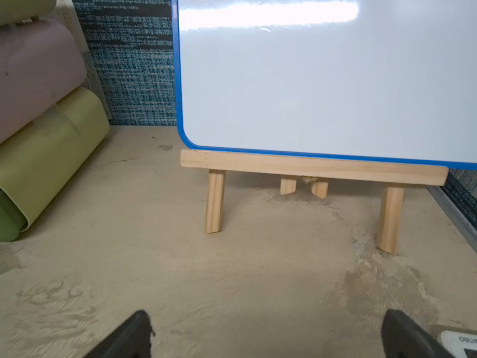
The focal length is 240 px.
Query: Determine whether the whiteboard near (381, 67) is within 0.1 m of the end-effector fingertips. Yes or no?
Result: No
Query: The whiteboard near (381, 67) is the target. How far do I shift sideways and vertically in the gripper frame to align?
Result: Right by 0.089 m, up by 0.082 m
